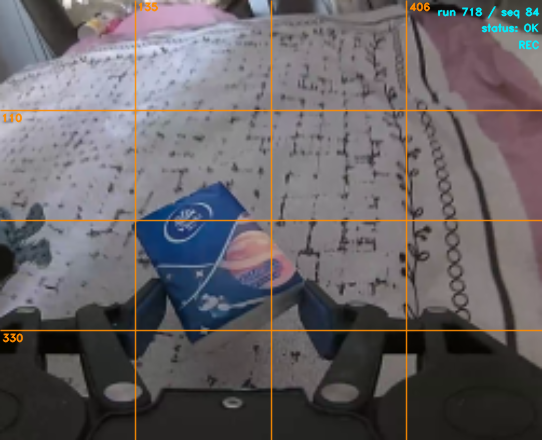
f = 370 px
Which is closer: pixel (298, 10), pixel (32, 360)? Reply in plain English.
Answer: Pretty sure it's pixel (32, 360).
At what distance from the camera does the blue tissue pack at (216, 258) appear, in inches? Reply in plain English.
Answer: I'd estimate 5.4 inches.
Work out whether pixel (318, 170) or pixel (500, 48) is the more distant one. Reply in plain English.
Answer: Looks like pixel (500, 48).
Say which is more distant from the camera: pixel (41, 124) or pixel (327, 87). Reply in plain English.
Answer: Probably pixel (41, 124).
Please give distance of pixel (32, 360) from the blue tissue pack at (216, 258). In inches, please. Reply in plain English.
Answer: Best guess: 3.3 inches.
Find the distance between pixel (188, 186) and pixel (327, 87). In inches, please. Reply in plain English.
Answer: Close to 7.0 inches.
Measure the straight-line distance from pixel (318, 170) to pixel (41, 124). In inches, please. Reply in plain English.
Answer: The distance is about 14.7 inches.
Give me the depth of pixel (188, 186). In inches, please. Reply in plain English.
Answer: About 10.5 inches.
